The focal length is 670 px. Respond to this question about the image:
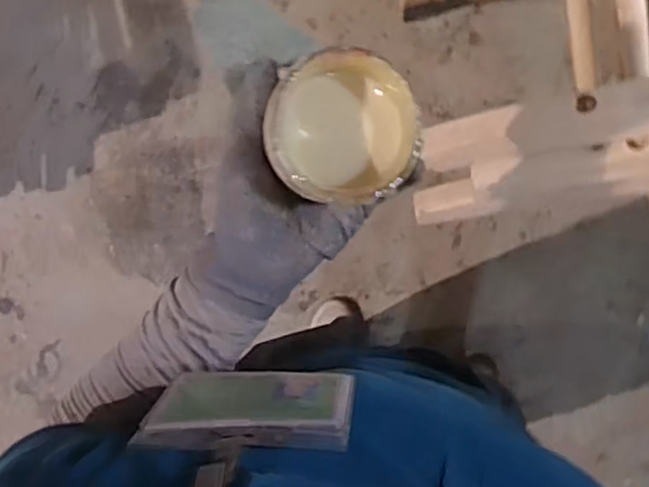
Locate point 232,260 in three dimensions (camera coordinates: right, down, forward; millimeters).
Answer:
(-54, 10, 392)

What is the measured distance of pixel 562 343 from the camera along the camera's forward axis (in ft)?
4.805

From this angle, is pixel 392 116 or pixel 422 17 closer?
pixel 392 116

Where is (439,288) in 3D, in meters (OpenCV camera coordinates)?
(0.254, 0.099, 1.497)

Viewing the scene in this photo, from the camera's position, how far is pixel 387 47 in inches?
59.53

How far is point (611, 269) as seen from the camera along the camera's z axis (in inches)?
57.02

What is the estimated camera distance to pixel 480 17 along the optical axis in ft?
4.946

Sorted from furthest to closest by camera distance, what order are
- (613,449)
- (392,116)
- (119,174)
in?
(119,174)
(613,449)
(392,116)

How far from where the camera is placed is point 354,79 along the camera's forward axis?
385 mm

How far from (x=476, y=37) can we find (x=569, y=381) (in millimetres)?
779

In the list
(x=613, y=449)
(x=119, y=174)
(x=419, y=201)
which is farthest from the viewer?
(x=119, y=174)

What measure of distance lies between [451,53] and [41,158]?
0.993 metres

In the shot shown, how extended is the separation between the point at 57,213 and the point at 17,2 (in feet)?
1.708

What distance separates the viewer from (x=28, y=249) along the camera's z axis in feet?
5.406

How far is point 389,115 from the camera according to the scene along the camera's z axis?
14.89 inches

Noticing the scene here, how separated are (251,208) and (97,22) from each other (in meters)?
1.419

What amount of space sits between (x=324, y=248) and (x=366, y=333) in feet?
3.680

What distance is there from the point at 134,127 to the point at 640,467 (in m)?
1.352

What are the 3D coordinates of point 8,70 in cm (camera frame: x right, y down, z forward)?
(-75.9, -41.7, 162.2)

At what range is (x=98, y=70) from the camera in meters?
1.614

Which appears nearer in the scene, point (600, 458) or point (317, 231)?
point (317, 231)

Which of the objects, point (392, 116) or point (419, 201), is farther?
point (419, 201)

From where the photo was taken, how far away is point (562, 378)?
1.464 meters
